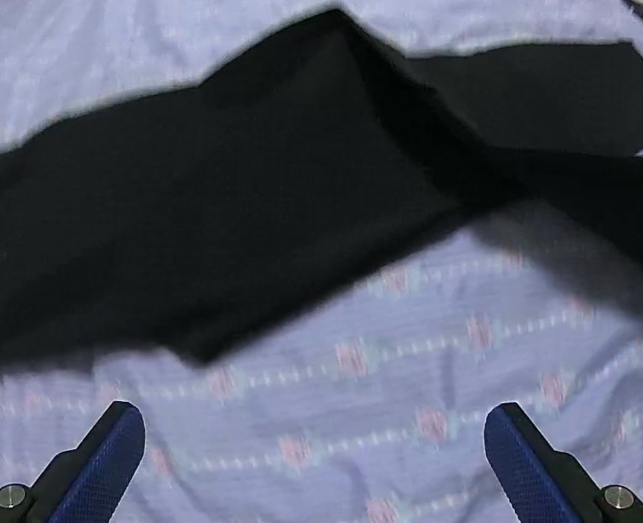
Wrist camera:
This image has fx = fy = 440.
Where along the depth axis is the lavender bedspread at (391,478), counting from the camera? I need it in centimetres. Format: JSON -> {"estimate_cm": 23.4}
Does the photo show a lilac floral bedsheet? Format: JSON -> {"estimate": true}
